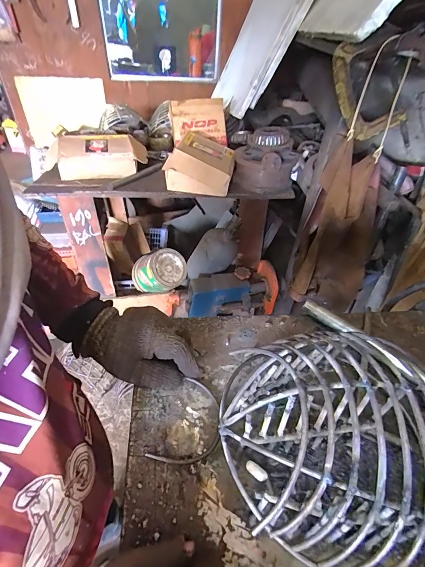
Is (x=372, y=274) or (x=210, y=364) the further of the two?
(x=372, y=274)

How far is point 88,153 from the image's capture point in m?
1.102

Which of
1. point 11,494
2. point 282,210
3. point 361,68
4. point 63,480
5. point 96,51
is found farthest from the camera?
point 96,51

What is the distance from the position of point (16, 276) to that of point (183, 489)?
0.267 meters

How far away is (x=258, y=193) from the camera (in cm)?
110.9

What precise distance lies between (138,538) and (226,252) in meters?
1.040

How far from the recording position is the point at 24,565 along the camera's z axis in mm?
212

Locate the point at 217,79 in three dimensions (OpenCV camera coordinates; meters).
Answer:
(0.027, -1.162, 1.790)

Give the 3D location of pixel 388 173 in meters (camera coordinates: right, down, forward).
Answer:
(0.609, -0.383, 1.087)

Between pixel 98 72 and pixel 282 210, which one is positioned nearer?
pixel 282 210

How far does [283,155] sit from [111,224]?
0.913m

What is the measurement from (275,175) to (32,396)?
1065mm

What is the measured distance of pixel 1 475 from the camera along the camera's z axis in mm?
212

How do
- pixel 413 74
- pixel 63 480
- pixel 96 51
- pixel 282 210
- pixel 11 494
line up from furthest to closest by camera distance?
pixel 96 51
pixel 282 210
pixel 413 74
pixel 63 480
pixel 11 494

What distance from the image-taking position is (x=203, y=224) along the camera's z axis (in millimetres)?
1814

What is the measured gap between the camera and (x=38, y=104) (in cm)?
173.2

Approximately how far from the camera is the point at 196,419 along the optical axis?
14.91 inches

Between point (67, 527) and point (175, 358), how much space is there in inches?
7.25

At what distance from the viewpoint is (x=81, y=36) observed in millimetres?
1572

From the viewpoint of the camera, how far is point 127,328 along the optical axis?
1.260ft

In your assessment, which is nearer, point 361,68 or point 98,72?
point 361,68

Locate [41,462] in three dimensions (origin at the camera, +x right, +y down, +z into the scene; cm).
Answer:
(-12.6, 13.2, 23.1)

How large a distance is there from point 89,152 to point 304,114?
3.501 ft
